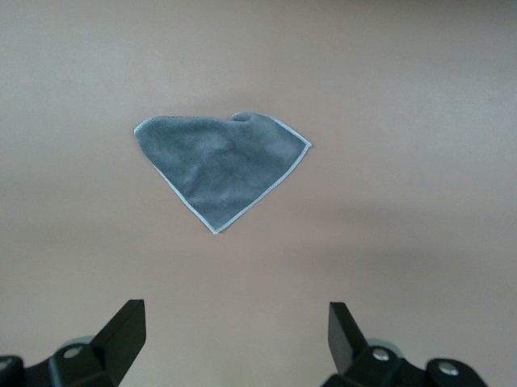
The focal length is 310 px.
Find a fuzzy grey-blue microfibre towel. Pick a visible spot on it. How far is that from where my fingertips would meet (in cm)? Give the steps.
Where the fingertips would meet: at (239, 308), depth: about 16.4 cm
Fuzzy grey-blue microfibre towel: at (221, 164), depth: about 55.1 cm
Forward = object depth - fingertip depth = 55.1 - 16.4 = 38.7 cm
Right of the fingertips: about -5.7 cm
Down from the fingertips: about -11.2 cm
Distance = sqrt(forward^2 + right^2 + down^2) = sqrt(38.7^2 + (-5.7)^2 + (-11.2)^2) = 40.7 cm
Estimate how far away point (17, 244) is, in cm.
58.4
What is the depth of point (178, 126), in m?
0.537
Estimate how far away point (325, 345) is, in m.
0.626
